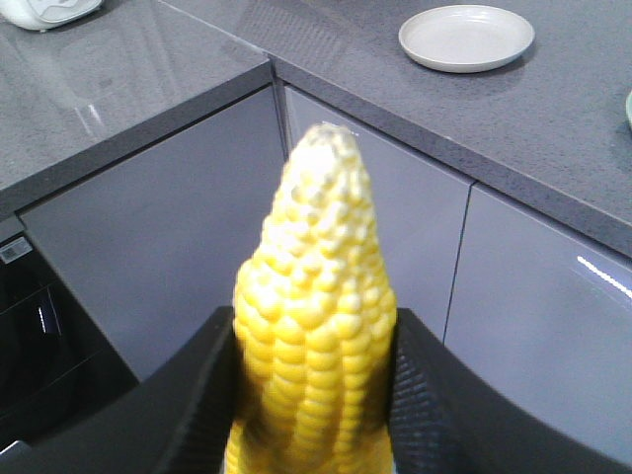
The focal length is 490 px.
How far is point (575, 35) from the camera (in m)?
0.774
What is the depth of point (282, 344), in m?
0.101
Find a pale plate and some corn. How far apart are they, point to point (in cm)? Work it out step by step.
Pale plate: pixel (455, 39), depth ≈ 79.3 cm
Corn: pixel (314, 303), depth ≈ 9.9 cm
Offset across the image ≈ 38.4 cm
Depth offset = 79.3 - 9.9 = 69.4 cm
Straight-line distance = √(offset across the image² + depth offset²) = √(38.4² + 69.4²) = 79.3 cm
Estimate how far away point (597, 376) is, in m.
0.667
